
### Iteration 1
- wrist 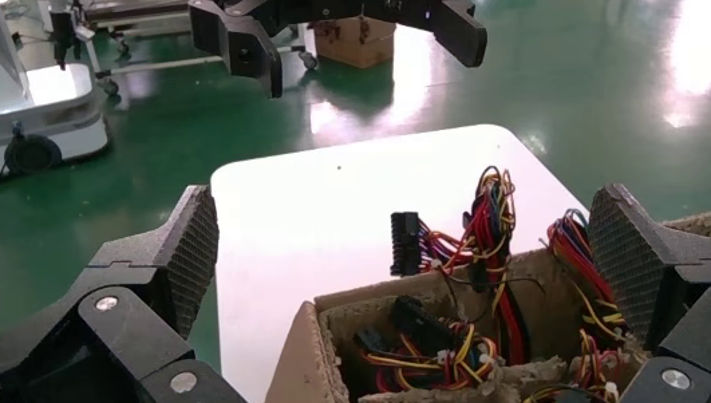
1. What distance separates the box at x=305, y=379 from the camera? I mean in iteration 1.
Along the camera's viewing axis, the box at x=305, y=379 is 36 cm out.

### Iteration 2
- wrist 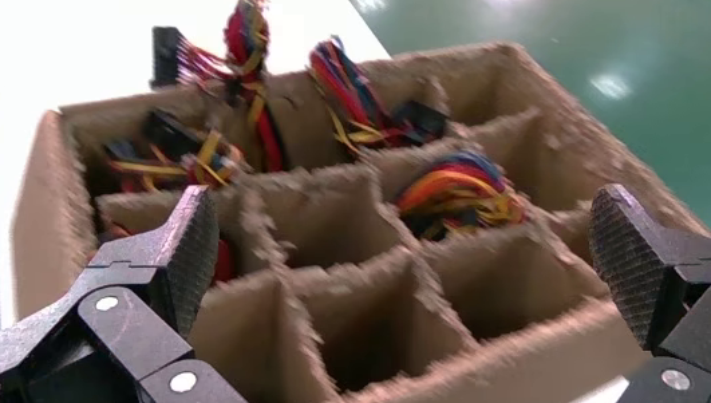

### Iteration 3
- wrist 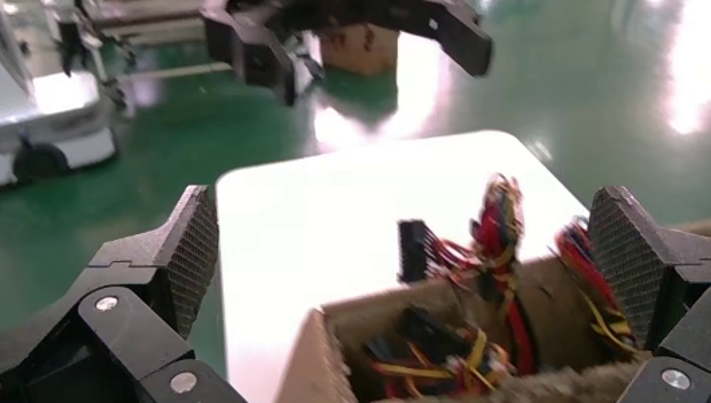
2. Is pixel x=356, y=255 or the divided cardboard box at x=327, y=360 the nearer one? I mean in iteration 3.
Between the divided cardboard box at x=327, y=360 and pixel x=356, y=255, the nearer to the camera turns out to be the divided cardboard box at x=327, y=360.
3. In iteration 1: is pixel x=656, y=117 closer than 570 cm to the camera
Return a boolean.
true
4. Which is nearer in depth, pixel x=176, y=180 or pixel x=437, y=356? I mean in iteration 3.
From the camera's viewpoint, the closer of pixel x=176, y=180 and pixel x=437, y=356 is pixel x=437, y=356.
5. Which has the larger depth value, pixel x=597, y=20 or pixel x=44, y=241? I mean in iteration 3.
Measured from the camera, the farther of pixel x=597, y=20 and pixel x=44, y=241 is pixel x=597, y=20.
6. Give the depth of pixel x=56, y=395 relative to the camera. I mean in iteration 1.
Along the camera's viewing axis, pixel x=56, y=395 is 9 cm out.
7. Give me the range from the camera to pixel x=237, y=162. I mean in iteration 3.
The camera's distance to pixel x=237, y=162 comes out to 223 cm.
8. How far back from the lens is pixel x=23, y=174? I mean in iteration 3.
Seen from the camera, pixel x=23, y=174 lies at a depth of 209 cm.
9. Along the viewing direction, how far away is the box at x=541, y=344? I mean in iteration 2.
The estimated depth of the box at x=541, y=344 from the camera is 33 cm.
